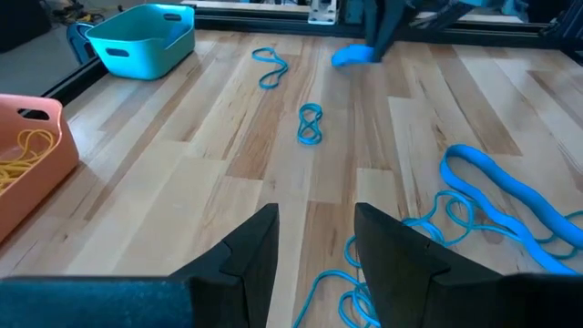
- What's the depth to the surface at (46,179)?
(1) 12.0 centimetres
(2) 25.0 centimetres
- (2)
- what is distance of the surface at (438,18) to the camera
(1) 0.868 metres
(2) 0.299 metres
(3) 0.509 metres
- (3)
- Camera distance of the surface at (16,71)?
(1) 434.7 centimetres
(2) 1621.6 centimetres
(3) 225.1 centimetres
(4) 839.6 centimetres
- (3)
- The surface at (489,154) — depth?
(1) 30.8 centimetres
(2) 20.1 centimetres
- (1)
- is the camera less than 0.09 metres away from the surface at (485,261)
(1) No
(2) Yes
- (1)
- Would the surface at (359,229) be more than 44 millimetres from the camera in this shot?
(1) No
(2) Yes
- (2)
